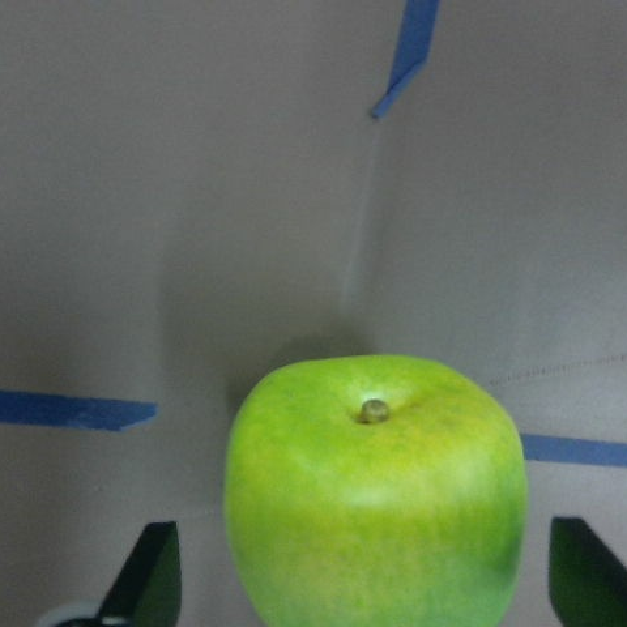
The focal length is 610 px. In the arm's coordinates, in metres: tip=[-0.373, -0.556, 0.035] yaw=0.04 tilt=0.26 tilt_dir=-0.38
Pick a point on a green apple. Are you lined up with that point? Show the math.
Green apple: at (378, 480)
Spot straight below the gripper: (360, 533)
Error right in the image ≈ -0.001 m
Error up in the image ≈ 0.023 m
Image right, in the arm's axes = (cos(yaw), sin(yaw)) = (cos(0.04), sin(0.04)) = (0.999, 0.040)
Image up, in the arm's axes = (-sin(yaw), cos(yaw)) = (-0.040, 0.999)
Move = error right · image right + error up · image up = -0.001 · (0.999, 0.040) + 0.023 · (-0.040, 0.999) = (-0.002, 0.023) m
Target = tip + move = (-0.373, -0.556) + (-0.002, 0.023) = (-0.375, -0.533) m
Distance to move = √((-0.002)² + 0.023²) = 0.023 m
Lined up (within 0.02 m)? 0.023 ≥ 0.02, so no
